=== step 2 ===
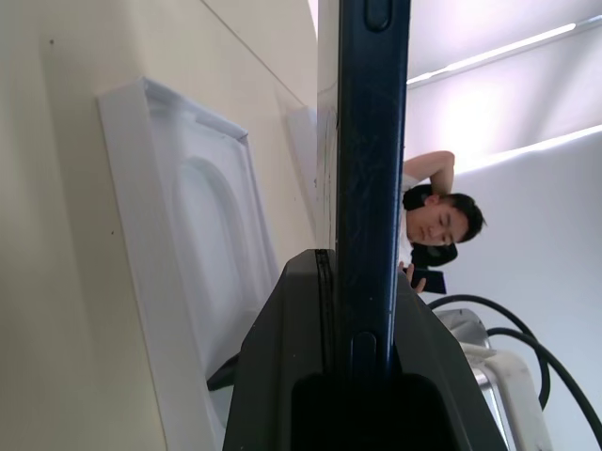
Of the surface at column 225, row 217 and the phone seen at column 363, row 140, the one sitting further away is the surface at column 225, row 217.
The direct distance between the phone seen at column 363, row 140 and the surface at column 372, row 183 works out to 0.7 cm.
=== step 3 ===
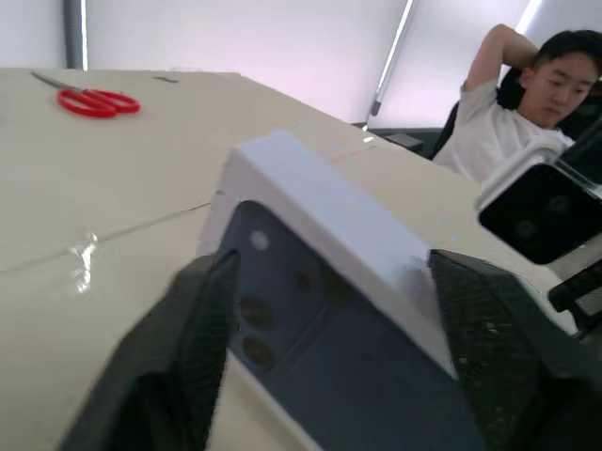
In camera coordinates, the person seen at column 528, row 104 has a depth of 97.6 cm.
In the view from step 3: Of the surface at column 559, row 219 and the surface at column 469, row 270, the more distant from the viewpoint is the surface at column 559, row 219.
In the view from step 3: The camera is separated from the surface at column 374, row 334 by 10.8 cm.
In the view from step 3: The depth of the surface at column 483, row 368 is 7.3 cm.
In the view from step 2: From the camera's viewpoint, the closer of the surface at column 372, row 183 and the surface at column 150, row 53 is the surface at column 372, row 183.
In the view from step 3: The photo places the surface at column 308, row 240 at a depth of 11.3 cm.
